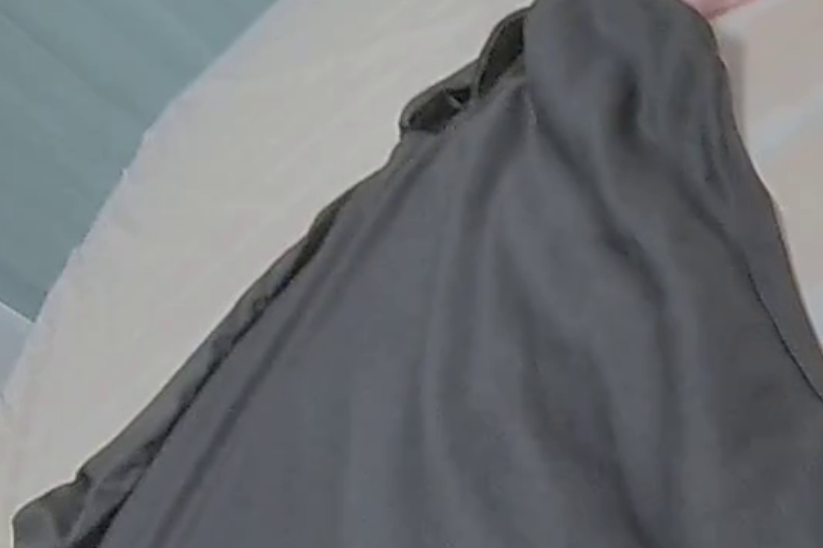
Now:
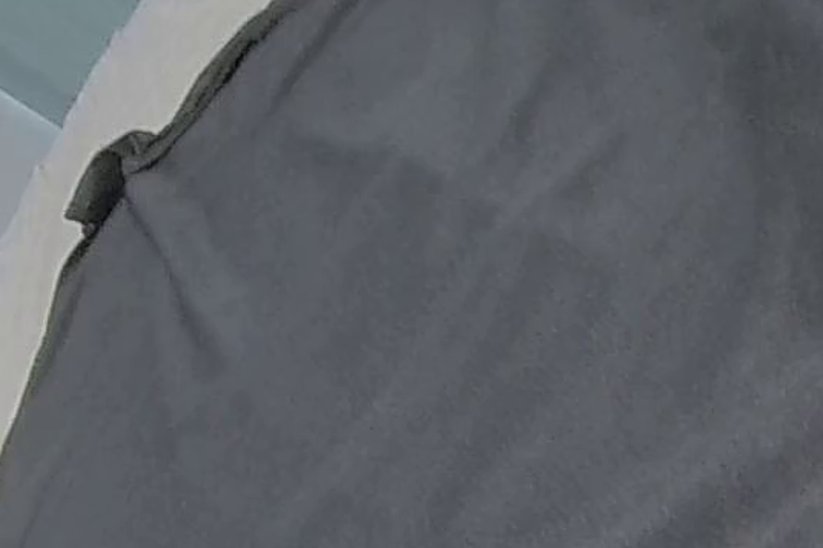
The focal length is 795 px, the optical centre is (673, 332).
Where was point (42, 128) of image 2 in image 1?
[10, 323]
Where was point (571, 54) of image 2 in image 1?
[489, 499]
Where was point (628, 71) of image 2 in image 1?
[542, 547]
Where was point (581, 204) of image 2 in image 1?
out of view
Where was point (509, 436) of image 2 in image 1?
out of view
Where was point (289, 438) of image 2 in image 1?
out of view
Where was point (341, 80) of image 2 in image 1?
[277, 437]
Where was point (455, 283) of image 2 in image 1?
out of view
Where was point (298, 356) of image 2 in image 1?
out of view
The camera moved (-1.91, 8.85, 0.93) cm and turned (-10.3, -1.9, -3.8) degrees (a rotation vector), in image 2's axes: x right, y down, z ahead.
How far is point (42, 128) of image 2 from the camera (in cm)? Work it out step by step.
Match in image 1: (10, 323)
Lens distortion: too large to triangulate
Estimated depth ≈ 206.9 cm
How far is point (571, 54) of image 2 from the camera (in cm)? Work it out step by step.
Match in image 1: (489, 499)
Lens distortion: too large to triangulate
Estimated depth ≈ 23.3 cm
